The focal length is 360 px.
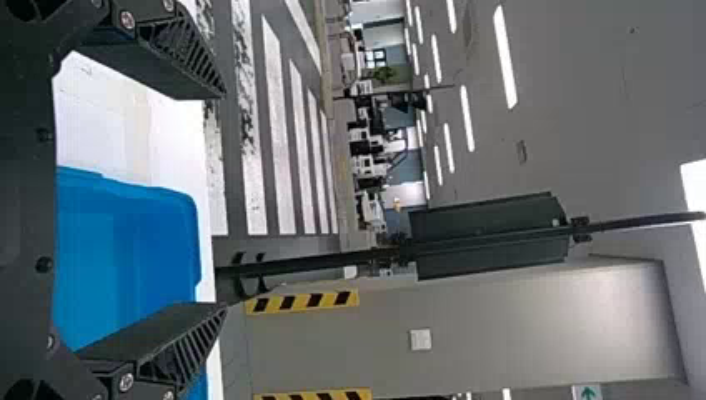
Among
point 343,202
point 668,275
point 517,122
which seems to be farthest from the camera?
point 343,202

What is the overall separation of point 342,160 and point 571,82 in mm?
4819

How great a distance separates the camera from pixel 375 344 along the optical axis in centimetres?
234.9

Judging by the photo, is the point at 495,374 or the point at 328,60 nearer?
the point at 495,374

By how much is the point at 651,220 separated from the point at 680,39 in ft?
3.671

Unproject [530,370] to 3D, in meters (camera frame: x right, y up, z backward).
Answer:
(1.064, -1.070, -2.225)

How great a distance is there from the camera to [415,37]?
731.6cm

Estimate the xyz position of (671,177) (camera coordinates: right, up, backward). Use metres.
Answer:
(1.820, 0.121, -2.083)

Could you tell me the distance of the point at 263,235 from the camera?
9.897ft

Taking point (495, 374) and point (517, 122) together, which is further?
point (517, 122)

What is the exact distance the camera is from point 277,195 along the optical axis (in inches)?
135.95

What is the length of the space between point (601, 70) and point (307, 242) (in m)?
3.336

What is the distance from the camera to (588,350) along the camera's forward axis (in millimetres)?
2196

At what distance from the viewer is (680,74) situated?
1.957 meters

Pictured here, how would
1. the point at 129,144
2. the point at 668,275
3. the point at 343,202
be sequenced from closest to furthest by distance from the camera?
the point at 129,144 < the point at 668,275 < the point at 343,202

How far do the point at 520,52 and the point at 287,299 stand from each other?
3.633 meters

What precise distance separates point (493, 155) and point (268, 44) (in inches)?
140.41

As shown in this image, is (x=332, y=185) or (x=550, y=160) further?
(x=332, y=185)

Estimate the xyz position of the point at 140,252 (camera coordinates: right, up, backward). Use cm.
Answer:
(-28.7, -7.1, -47.3)

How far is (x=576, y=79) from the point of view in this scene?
9.711 feet

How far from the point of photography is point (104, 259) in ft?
1.420

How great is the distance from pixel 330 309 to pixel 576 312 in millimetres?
1551

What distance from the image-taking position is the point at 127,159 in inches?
19.14
